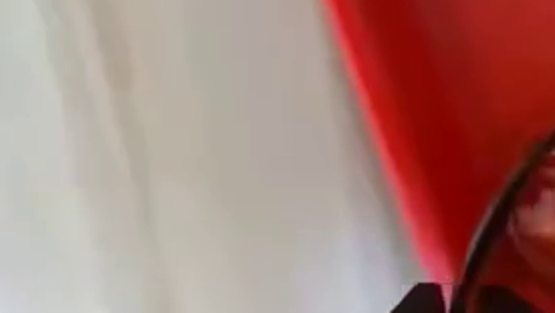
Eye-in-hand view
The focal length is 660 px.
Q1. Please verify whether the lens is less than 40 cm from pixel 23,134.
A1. yes

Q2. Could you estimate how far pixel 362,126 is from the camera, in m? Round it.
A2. Looks like 0.21 m.

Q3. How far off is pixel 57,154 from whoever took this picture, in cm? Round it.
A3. Pixel 57,154 sits about 23 cm away.

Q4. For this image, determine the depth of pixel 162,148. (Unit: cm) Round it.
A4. Depth: 22 cm.

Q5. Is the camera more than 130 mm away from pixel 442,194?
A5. yes

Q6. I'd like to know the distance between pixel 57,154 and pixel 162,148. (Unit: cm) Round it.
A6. roughly 4 cm

